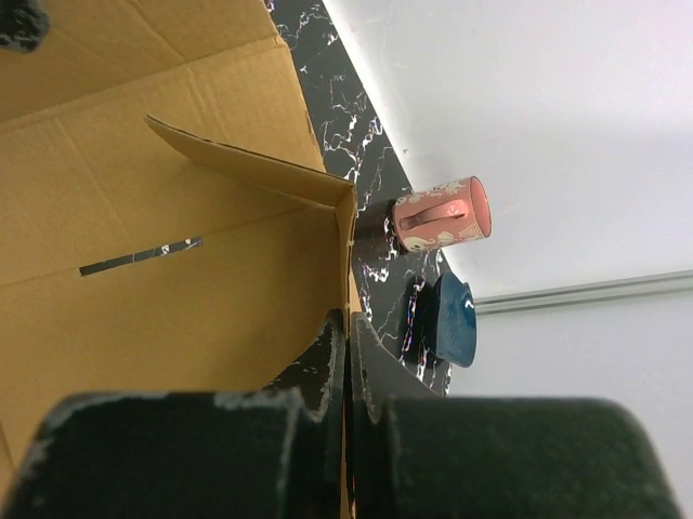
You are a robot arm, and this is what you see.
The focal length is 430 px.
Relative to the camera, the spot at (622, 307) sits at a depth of 713 mm.
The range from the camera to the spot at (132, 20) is 139 mm.
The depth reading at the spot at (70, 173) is 169 mm.
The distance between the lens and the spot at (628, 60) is 510 mm.
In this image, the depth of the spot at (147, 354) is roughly 180 mm.
